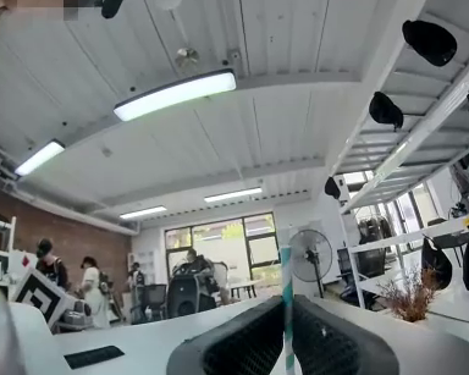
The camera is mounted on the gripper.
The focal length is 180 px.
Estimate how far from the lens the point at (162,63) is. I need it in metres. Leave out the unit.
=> 1.72
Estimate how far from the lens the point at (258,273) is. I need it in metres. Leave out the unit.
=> 4.63
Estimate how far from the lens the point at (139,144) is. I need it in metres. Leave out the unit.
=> 2.82
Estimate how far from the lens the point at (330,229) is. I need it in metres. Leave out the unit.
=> 4.58
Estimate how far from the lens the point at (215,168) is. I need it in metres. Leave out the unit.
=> 3.61
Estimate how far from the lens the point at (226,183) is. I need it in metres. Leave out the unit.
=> 3.70
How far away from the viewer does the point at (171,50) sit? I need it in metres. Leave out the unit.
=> 1.61
